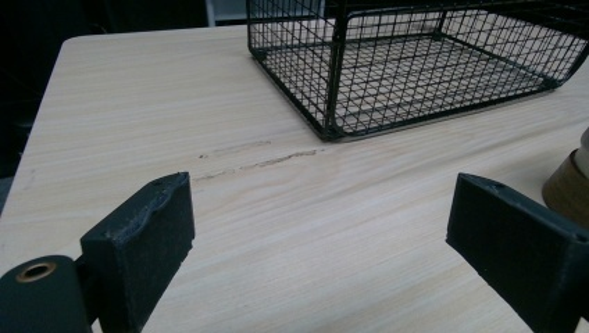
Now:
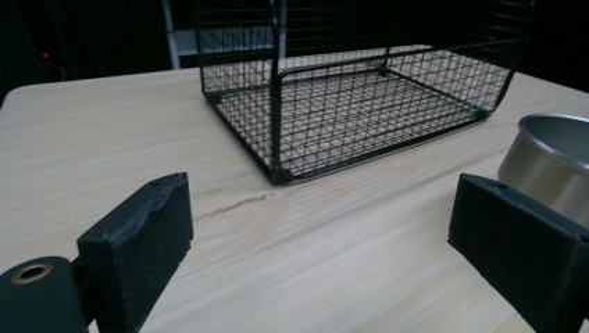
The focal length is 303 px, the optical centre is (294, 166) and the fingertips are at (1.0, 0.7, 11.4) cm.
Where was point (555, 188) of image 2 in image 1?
out of view
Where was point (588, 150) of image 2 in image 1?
out of view
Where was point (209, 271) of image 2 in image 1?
[261, 217]
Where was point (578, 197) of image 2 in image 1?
out of view
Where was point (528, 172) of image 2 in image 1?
out of view
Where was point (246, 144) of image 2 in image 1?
[295, 100]
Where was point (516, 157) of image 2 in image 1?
out of view
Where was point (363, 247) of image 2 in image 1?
[418, 208]
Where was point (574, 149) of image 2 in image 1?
out of view
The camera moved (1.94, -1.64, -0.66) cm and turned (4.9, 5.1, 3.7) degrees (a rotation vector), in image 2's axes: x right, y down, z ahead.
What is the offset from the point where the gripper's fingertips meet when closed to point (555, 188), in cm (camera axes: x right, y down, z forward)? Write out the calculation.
In image 1: out of view, so can't triangulate
Depth by eye ~ 16.7 cm
Right of the camera ~ 14.6 cm
Down from the camera ~ 1.2 cm
From the fingertips = (right, down, depth) - fingertips = (14.6, 1.2, 16.7) - (1.0, 0.7, 11.4) = (13.6, 0.5, 5.3) cm
Between the fingers? no
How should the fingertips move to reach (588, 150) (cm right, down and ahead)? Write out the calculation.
In image 1: out of view, so can't triangulate
Depth by eye ~ 20.7 cm
Right of the camera ~ 20.3 cm
Down from the camera ~ -1.1 cm
From the fingertips = (right, down, depth) - fingertips = (20.3, -1.1, 20.7) - (1.0, 0.7, 11.4) = (19.3, -1.8, 9.3) cm
Between the fingers? no
